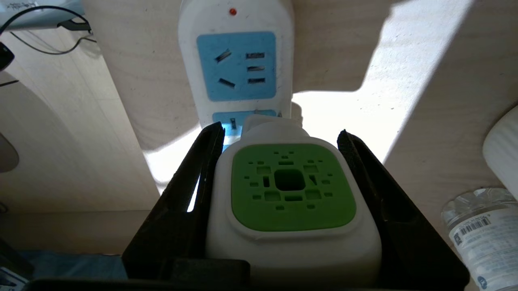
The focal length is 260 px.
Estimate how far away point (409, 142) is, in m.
0.209
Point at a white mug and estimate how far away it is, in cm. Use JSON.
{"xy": [504, 150], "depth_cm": 18.4}
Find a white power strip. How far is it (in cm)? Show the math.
Location: (234, 60)
Endpoints: (185, 69), (292, 69)
Span in pixels = 292 - 185 = 107 px
Actual span: about 5.2 cm
Distance from the camera = focal length * actual span / span in pixels = 260 * 5.2 / 107 = 12.6 cm
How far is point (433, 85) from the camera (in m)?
0.171
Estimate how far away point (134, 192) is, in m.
1.664
